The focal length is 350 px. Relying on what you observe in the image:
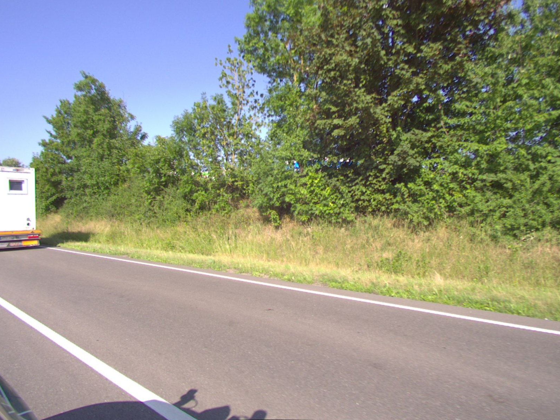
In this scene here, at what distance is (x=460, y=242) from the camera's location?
8822 mm

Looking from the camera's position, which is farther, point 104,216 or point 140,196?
point 104,216

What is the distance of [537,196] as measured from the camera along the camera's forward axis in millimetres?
8479

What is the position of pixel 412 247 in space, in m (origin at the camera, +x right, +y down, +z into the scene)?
(3.49, 0.96, 9.33)

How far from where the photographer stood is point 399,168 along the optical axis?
9996 millimetres

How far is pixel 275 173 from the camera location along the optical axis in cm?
1281

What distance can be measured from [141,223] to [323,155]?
1187 centimetres

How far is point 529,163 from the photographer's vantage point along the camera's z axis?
27.9 feet

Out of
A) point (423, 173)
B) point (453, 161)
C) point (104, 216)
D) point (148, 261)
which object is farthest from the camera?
point (104, 216)

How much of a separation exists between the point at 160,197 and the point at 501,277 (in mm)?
15953

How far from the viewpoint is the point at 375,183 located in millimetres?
11091

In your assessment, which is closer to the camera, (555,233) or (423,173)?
(555,233)

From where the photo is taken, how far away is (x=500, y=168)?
9.04m

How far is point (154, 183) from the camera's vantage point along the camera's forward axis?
1880 centimetres

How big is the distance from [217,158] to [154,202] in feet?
15.9

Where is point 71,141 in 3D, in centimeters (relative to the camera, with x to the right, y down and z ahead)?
(-1680, -536, 2777)

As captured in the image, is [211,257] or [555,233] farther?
[211,257]

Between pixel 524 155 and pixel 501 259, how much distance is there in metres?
2.65

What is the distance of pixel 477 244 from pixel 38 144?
102 feet

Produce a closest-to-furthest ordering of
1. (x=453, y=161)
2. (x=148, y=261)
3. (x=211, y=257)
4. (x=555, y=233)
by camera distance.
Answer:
(x=555, y=233) < (x=453, y=161) < (x=148, y=261) < (x=211, y=257)

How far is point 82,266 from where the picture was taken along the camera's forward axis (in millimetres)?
10221

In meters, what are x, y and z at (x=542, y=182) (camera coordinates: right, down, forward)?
(6.13, -0.63, 8.30)

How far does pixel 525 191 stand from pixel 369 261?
403 centimetres
